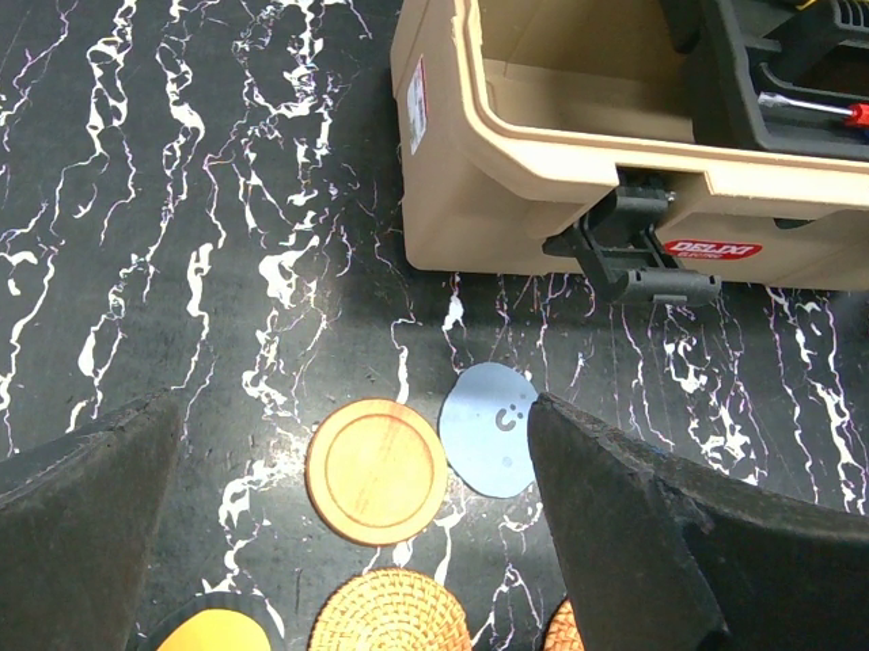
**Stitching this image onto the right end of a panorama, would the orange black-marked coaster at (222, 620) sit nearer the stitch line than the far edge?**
yes

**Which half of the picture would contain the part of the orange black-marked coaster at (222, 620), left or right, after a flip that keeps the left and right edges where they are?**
left

